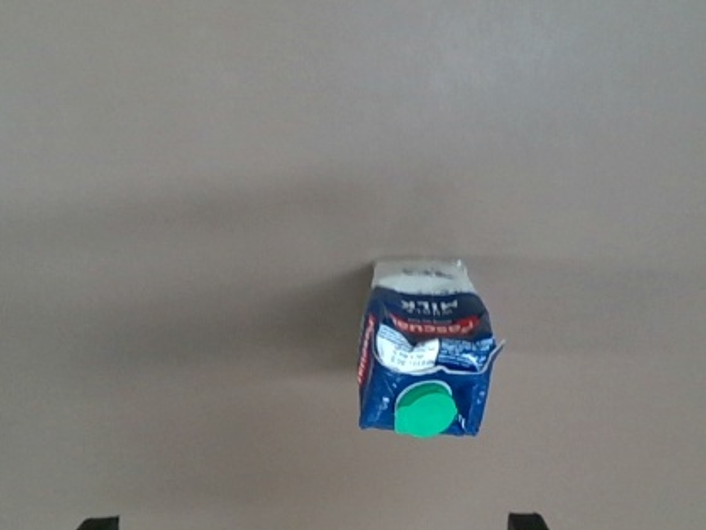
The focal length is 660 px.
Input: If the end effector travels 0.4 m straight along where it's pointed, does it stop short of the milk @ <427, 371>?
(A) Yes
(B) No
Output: B
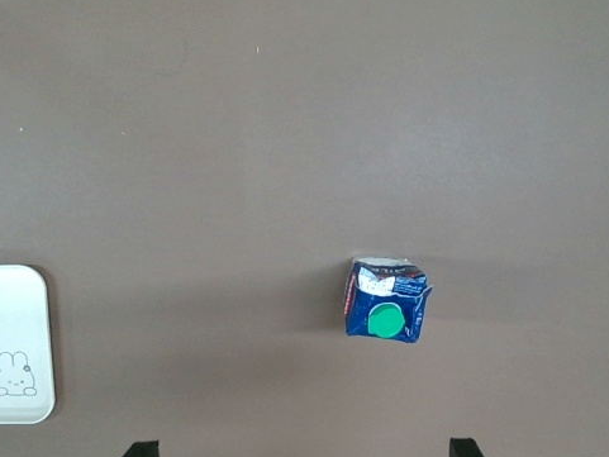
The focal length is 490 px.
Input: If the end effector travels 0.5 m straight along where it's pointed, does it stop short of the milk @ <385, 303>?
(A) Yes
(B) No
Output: B
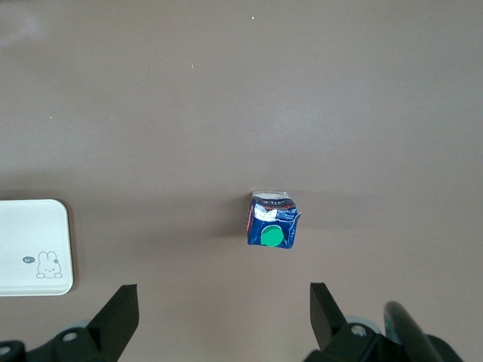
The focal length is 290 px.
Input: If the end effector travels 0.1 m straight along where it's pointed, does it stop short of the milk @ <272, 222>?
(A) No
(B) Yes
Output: B
